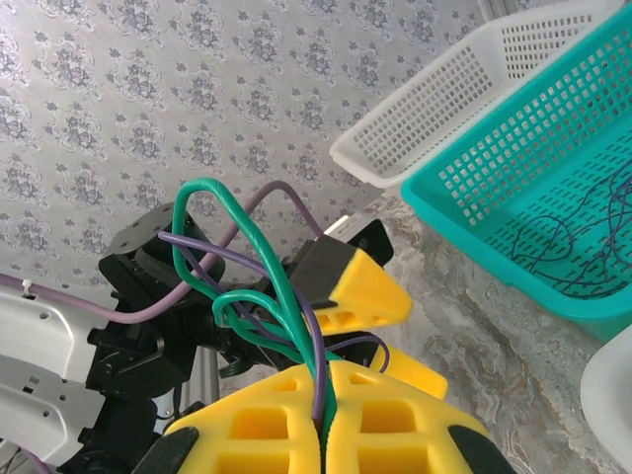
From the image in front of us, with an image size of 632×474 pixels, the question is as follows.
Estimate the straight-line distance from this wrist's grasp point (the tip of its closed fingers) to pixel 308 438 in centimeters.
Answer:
3.3

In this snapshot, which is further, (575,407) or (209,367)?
(209,367)

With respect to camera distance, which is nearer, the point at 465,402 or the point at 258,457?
the point at 258,457

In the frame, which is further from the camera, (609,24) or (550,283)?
(609,24)

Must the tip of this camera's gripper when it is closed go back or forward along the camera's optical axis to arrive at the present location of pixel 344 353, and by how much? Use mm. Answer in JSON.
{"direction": "forward", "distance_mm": 172}

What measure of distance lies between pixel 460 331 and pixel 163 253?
0.29 meters

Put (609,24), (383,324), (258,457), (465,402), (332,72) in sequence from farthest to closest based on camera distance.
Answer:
(332,72), (609,24), (465,402), (383,324), (258,457)

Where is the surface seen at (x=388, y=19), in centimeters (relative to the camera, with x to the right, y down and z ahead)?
(11.3, -34.6, 60.6)

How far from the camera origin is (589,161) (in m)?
0.43

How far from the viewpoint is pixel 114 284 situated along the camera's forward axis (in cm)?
25.8

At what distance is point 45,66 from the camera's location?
51.3 centimetres

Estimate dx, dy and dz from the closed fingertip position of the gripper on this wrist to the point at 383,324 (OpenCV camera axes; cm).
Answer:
(3.2, 0.7, 9.6)

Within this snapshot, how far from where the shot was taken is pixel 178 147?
598mm

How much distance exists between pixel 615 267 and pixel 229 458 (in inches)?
14.99

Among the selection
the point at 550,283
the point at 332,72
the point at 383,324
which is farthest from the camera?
the point at 332,72

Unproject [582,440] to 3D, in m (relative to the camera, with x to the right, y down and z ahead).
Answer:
(0.183, 0.141, 0.264)

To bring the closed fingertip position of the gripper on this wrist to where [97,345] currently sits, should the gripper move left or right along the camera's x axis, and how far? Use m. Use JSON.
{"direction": "left", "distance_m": 0.155}

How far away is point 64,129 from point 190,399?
1.408ft

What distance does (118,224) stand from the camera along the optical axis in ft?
2.03

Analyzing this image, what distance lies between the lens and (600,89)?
42.3 cm

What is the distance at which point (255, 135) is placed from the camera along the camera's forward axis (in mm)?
622

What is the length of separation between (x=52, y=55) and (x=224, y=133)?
242 mm

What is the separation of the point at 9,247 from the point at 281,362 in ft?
1.92

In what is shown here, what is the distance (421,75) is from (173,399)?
0.63 metres

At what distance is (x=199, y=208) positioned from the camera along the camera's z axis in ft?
2.11

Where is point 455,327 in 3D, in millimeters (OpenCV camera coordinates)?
(139, 90, 386)

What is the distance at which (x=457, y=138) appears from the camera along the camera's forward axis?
1.381ft
